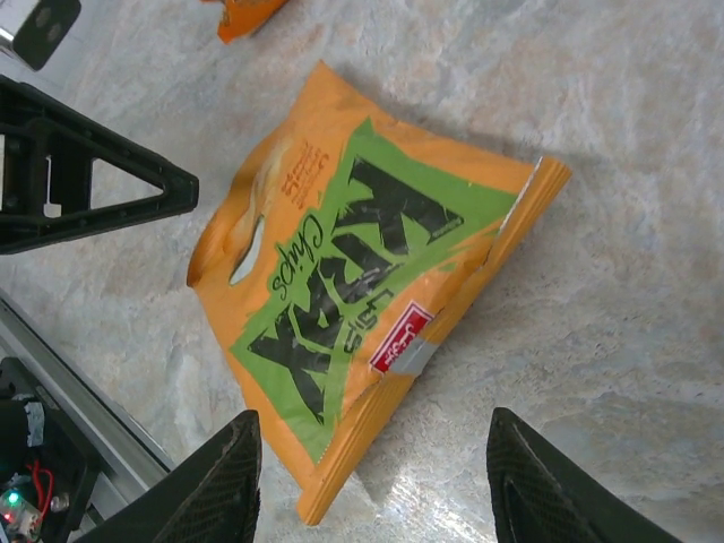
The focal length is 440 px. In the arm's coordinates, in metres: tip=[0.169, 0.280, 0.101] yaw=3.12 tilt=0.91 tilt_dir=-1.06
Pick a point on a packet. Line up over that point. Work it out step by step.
Packet: at (360, 229)
Going straight down, the gripper lands at: (506, 420)
Offset right in the image ≈ -0.037 m
Offset up in the image ≈ 0.071 m
Image right, in the arm's axes = (cos(yaw), sin(yaw)) = (cos(3.12), sin(3.12)) = (-1.000, 0.022)
Image up, in the arm's axes = (-sin(yaw), cos(yaw)) = (-0.022, -1.000)
Move = offset right * image right + offset up * image up = -0.037 * (-1.000, 0.022) + 0.071 * (-0.022, -1.000) = (0.035, -0.072) m
Goal = tip + move = (0.169, 0.280) + (0.035, -0.072) = (0.204, 0.208) m
Distance to move = sqrt(0.035^2 + (-0.072)^2) = 0.080 m
Already lined up (within 0.02 m)? 0.080 >= 0.02, so no
